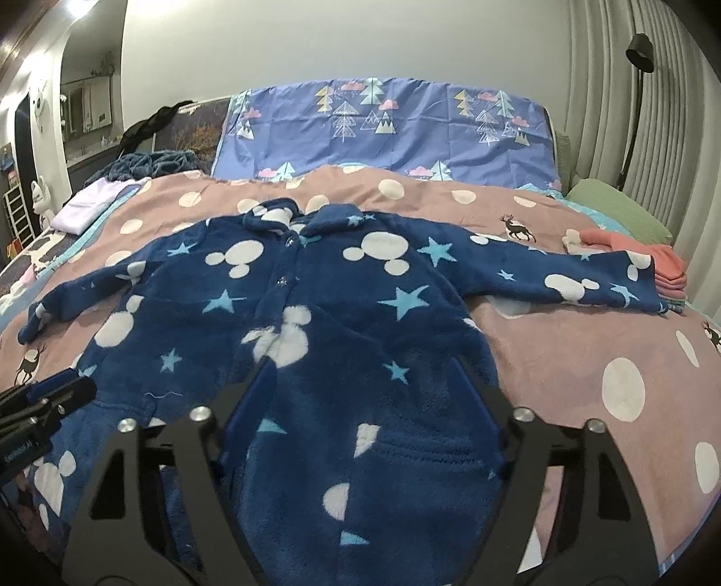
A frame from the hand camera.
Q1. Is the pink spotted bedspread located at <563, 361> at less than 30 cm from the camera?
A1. yes

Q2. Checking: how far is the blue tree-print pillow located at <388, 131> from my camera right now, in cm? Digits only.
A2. 96

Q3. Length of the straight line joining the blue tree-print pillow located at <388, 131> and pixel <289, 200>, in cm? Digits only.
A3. 69

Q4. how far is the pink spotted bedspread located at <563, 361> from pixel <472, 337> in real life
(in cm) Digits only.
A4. 12

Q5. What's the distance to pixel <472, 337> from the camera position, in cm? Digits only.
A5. 20

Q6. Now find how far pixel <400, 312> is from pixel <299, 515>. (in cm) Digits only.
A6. 20

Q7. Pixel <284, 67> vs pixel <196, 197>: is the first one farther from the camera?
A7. yes

